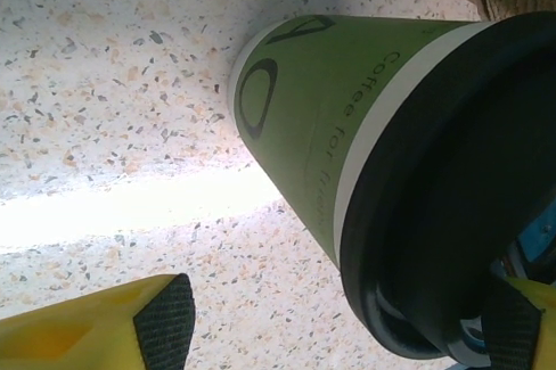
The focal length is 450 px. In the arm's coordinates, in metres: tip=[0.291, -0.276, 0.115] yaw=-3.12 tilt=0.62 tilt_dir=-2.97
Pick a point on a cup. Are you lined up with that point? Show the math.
Cup: pixel (309, 113)
Going straight down, the gripper lands at: (337, 297)
Gap right in the image ≈ 0.013 m (measured parallel to the ground, though from here the point appears left of the landing spot)
Gap up in the image ≈ 0.030 m
Image right, in the arm's axes = (cos(yaw), sin(yaw)) = (cos(-3.12), sin(-3.12)) = (-1.000, -0.022)
Image up, in the arm's axes = (-sin(yaw), cos(yaw)) = (0.022, -1.000)
Move = gap right × image right + gap up × image up = 0.013 × (-1.000, -0.022) + 0.030 × (0.022, -1.000) = (-0.012, -0.030) m
Target = tip + move = (0.291, -0.276) + (-0.012, -0.030) = (0.279, -0.306) m
Distance to move = √((-0.012)² + (-0.030)²) = 0.032 m
Lined up (within 0.02 m)? 0.032 ≥ 0.02, so no
